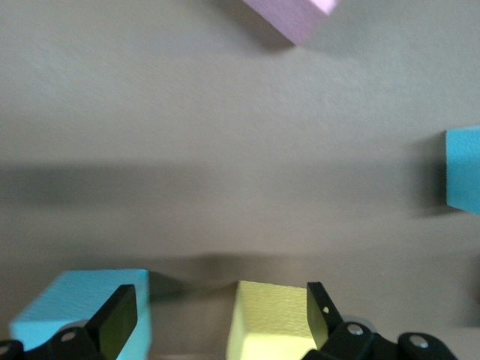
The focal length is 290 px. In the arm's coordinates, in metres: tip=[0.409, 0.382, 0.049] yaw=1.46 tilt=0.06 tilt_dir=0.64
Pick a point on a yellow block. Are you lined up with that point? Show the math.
Yellow block: pixel (268, 329)
Going straight down, the gripper lands at: (223, 249)
Error right in the image ≈ 0.028 m
Error up in the image ≈ -0.031 m
Image right, in the arm's axes = (cos(yaw), sin(yaw)) = (cos(1.46), sin(1.46)) = (0.111, 0.994)
Image up, in the arm's axes = (-sin(yaw), cos(yaw)) = (-0.994, 0.111)
Move = error right × image right + error up × image up = 0.028 × (0.111, 0.994) + (-0.031) × (-0.994, 0.111) = (0.034, 0.024) m
Goal = tip + move = (0.409, 0.382) + (0.034, 0.024) = (0.443, 0.406) m
Distance to move = √(0.034² + 0.024²) = 0.042 m
Lined up (within 0.02 m)? 0.042 ≥ 0.02, so no
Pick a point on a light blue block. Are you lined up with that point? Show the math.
Light blue block: pixel (462, 140)
Going straight down, the gripper lands at: (223, 249)
Error right in the image ≈ 0.167 m
Error up in the image ≈ 0.079 m
Image right, in the arm's axes = (cos(yaw), sin(yaw)) = (cos(1.46), sin(1.46)) = (0.111, 0.994)
Image up, in the arm's axes = (-sin(yaw), cos(yaw)) = (-0.994, 0.111)
Move = error right × image right + error up × image up = 0.167 × (0.111, 0.994) + 0.079 × (-0.994, 0.111) = (-0.060, 0.175) m
Goal = tip + move = (0.409, 0.382) + (-0.060, 0.175) = (0.349, 0.557) m
Distance to move = √((-0.060)² + 0.175²) = 0.185 m
Lined up (within 0.02 m)? 0.185 ≥ 0.02, so no
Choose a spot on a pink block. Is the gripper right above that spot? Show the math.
Pink block: pixel (295, 18)
Going straight down, the gripper lands at: (223, 249)
Error right in the image ≈ 0.044 m
Error up in the image ≈ 0.149 m
Image right, in the arm's axes = (cos(yaw), sin(yaw)) = (cos(1.46), sin(1.46)) = (0.111, 0.994)
Image up, in the arm's axes = (-sin(yaw), cos(yaw)) = (-0.994, 0.111)
Move = error right × image right + error up × image up = 0.044 × (0.111, 0.994) + 0.149 × (-0.994, 0.111) = (-0.143, 0.060) m
Goal = tip + move = (0.409, 0.382) + (-0.143, 0.060) = (0.266, 0.442) m
Distance to move = √((-0.143)² + 0.060²) = 0.155 m
Lined up (within 0.02 m)? 0.155 ≥ 0.02, so no
